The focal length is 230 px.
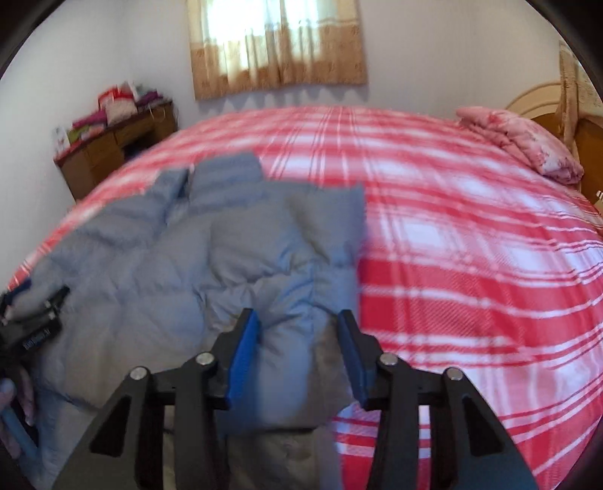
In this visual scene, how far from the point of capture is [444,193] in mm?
277

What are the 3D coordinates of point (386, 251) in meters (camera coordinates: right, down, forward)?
(0.088, -0.004, 0.206)

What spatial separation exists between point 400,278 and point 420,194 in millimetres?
166

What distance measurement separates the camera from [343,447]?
0.09 m

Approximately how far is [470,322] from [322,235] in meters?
0.14

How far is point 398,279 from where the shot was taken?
18.0 centimetres

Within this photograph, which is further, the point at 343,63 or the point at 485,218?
the point at 343,63

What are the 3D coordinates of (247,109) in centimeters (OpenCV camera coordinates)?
(-43.4, -139.3, 185.3)

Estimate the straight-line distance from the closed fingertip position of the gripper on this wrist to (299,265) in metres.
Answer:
0.03

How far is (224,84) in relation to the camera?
1.62 metres

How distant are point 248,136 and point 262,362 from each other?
62.3 centimetres

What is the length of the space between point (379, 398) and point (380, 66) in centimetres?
221.7

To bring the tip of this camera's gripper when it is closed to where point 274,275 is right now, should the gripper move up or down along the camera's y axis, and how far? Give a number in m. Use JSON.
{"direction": "up", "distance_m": 0.025}

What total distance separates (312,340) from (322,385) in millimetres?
23

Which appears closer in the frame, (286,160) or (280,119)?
(286,160)

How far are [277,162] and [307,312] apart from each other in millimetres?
340

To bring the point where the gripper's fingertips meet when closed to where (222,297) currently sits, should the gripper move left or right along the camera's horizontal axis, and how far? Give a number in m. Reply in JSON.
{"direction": "left", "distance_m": 0.043}

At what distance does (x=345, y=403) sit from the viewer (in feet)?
0.30

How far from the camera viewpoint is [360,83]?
4.839 feet

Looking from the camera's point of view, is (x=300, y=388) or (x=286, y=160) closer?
(x=300, y=388)

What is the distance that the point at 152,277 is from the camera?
157 millimetres

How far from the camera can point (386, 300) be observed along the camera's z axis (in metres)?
0.17

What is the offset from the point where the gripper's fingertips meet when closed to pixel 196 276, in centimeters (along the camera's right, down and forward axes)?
(-7.0, -2.2, 2.5)

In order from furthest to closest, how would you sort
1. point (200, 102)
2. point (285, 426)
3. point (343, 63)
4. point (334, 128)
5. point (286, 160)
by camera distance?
point (200, 102) → point (343, 63) → point (334, 128) → point (286, 160) → point (285, 426)

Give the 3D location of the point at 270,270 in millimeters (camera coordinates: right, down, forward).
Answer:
(-14, 9, 136)

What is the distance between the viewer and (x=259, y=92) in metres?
1.72

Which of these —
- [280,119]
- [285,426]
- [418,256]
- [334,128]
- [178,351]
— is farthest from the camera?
[280,119]
